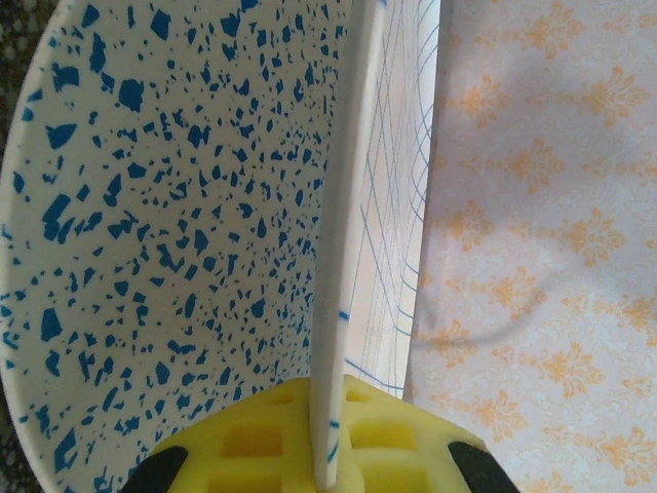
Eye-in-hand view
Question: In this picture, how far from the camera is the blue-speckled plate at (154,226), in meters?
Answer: around 0.11 m

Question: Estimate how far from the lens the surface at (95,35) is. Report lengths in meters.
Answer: around 0.08 m

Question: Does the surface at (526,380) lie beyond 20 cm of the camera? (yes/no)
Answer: yes

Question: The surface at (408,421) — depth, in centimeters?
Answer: around 7 cm

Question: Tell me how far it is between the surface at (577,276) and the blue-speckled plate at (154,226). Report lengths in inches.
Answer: around 18 in

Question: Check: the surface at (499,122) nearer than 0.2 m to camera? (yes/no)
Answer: no

